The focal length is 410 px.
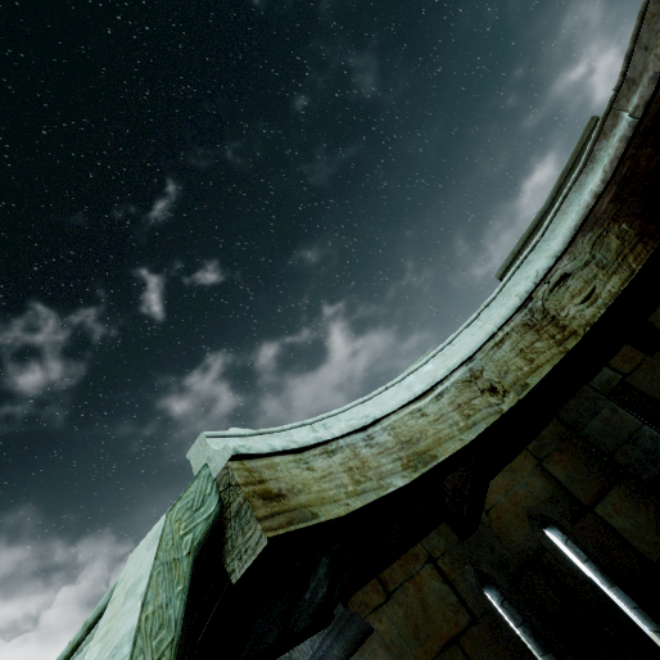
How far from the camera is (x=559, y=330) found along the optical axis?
270 centimetres

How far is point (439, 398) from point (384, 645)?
2.94 m

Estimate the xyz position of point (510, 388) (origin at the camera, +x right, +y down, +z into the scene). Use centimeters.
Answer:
(114, 37, 269)

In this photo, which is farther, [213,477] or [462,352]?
[462,352]

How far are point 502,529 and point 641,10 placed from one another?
461 centimetres

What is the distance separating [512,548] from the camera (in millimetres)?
4556

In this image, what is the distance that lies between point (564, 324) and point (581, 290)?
9.1 inches

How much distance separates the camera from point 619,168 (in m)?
2.50

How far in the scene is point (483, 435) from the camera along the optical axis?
2.57 metres

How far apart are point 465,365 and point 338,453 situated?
1.10 meters

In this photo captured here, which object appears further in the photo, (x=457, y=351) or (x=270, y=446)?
(x=457, y=351)

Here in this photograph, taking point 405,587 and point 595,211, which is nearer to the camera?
point 595,211

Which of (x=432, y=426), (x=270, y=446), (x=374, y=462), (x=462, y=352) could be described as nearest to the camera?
(x=270, y=446)

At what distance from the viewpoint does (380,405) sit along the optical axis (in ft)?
9.22

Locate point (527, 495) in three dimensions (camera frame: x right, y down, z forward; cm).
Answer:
(220, 185, 480)

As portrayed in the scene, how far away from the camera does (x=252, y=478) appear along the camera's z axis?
6.37ft

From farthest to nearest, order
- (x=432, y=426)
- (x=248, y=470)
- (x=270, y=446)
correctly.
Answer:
(x=432, y=426), (x=270, y=446), (x=248, y=470)

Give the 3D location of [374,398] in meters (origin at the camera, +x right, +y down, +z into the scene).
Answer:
(0.29, 0.47, 2.86)

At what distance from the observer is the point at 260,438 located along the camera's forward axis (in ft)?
7.65

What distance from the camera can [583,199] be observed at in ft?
8.79

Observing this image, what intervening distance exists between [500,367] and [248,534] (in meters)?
1.88

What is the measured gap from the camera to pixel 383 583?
4475 mm

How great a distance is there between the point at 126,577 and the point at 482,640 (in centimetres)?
395
